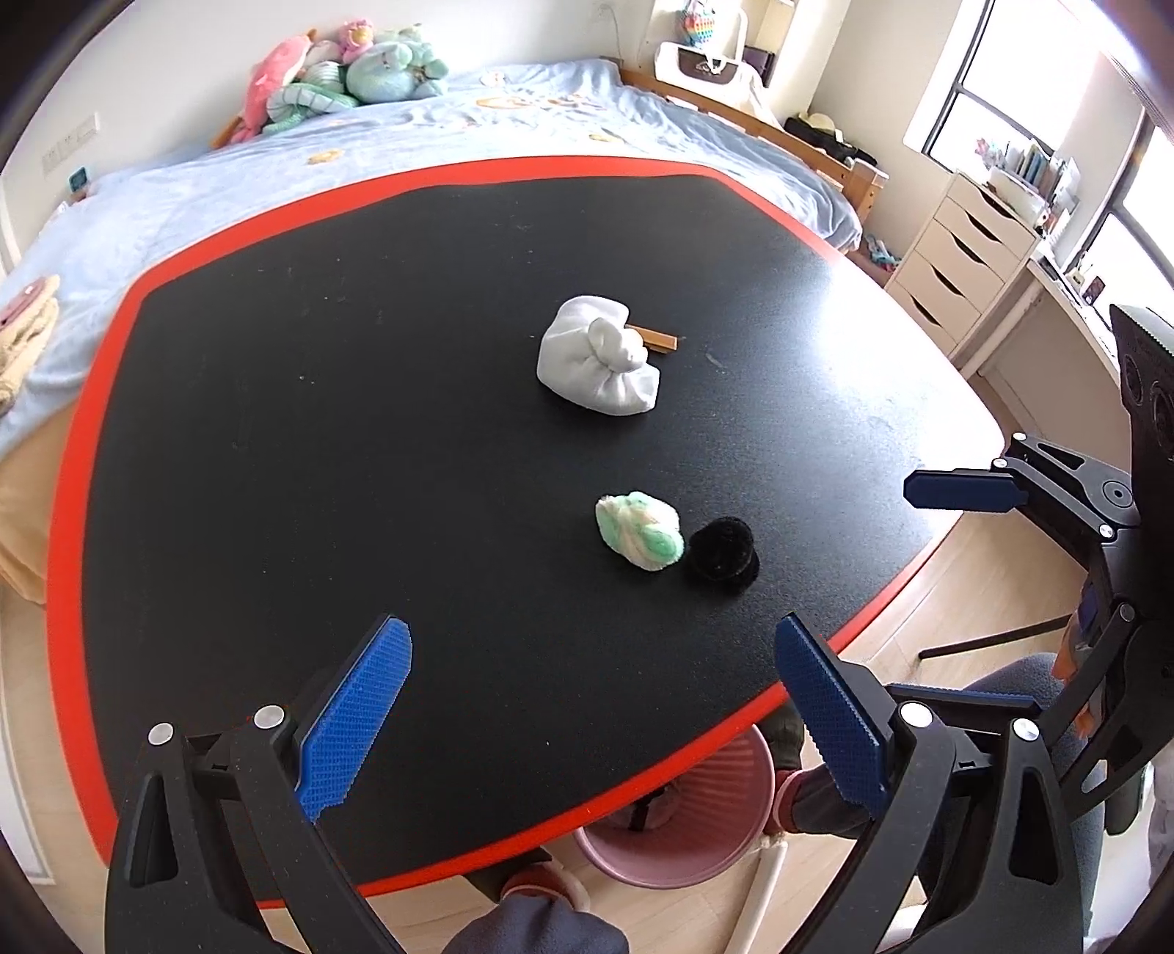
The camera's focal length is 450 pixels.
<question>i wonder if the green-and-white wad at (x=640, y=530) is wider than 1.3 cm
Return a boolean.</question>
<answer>true</answer>
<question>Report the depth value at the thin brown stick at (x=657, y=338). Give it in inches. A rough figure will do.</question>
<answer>10 in</answer>
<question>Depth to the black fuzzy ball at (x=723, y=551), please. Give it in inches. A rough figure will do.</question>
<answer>7 in</answer>
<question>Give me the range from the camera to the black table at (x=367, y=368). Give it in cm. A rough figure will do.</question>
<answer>21 cm</answer>
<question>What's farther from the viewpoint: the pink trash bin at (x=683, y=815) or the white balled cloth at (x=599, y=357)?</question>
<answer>the pink trash bin</answer>
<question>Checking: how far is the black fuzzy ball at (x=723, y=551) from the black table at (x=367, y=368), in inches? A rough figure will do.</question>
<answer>8 in</answer>
